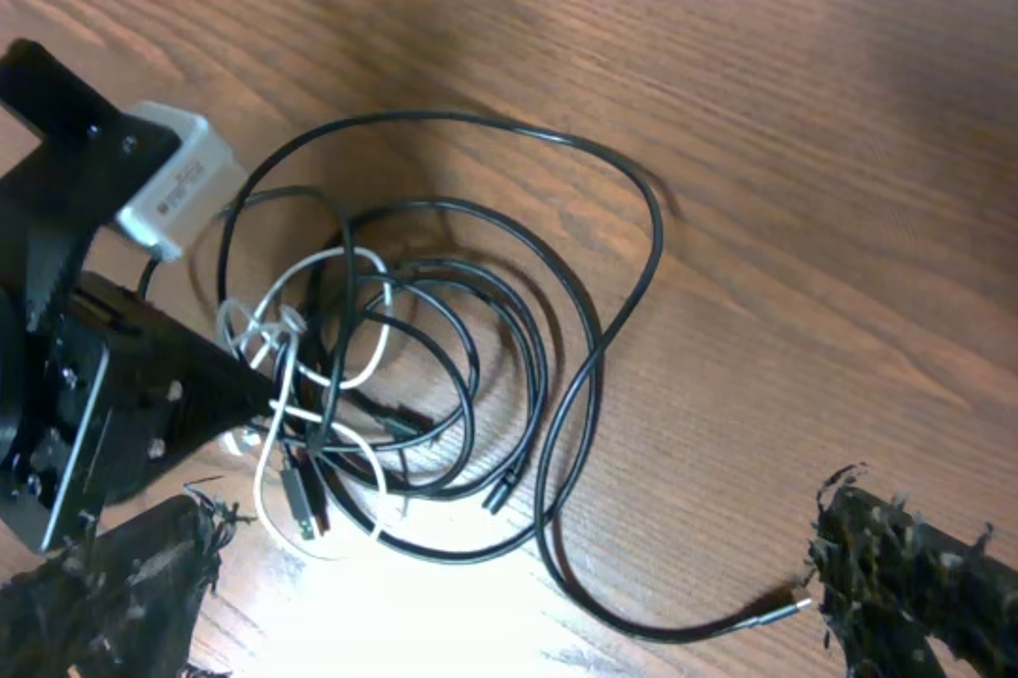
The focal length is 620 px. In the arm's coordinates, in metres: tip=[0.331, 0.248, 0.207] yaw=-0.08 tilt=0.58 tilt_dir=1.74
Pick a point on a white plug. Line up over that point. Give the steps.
White plug: at (189, 189)
Where the gripper would land: (576, 463)
Gap right in the picture ≈ -0.109 m
Gap up in the picture ≈ 0.091 m
Picture right, in the arm's axes = (cos(yaw), sin(yaw)) = (cos(-0.08), sin(-0.08)) = (0.997, -0.080)
Picture up, in the arm's axes = (-sin(yaw), cos(yaw)) = (0.080, 0.997)
Move = gap right × picture right + gap up × picture up = -0.109 × (0.997, -0.080) + 0.091 × (0.080, 0.997) = (-0.101, 0.099) m
New position = tip + move = (0.331, 0.248) + (-0.101, 0.099) = (0.230, 0.347) m
Distance to move = √((-0.101)² + 0.099²) = 0.141 m
Lined up before moving (within 0.02 m)? 0.141 ≥ 0.02, so no
